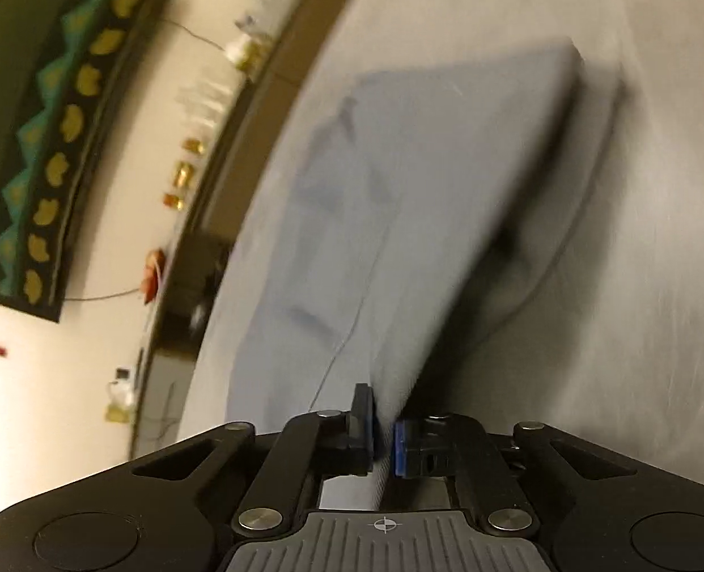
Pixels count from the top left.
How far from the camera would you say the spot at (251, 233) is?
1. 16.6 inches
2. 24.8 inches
1
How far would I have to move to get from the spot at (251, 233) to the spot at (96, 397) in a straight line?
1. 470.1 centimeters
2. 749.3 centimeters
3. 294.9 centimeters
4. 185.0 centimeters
4
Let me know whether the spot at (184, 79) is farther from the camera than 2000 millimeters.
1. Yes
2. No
2
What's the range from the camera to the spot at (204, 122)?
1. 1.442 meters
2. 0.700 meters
1
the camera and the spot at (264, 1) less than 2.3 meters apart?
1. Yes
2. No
1
